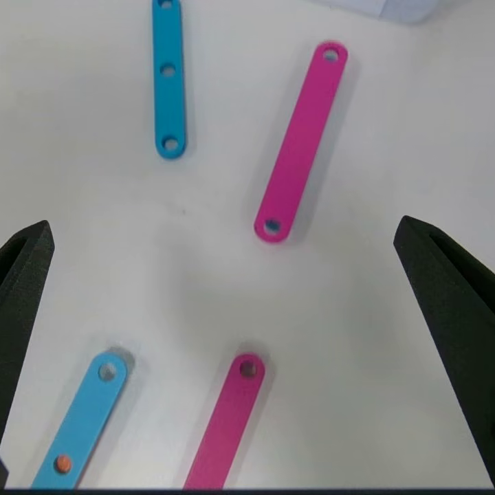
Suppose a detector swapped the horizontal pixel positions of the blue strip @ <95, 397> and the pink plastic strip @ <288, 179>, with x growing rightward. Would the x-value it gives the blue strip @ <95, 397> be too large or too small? too large
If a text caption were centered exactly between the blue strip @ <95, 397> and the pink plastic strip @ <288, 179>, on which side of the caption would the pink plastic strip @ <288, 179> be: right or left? right
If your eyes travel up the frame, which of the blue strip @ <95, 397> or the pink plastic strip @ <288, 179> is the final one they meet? the pink plastic strip
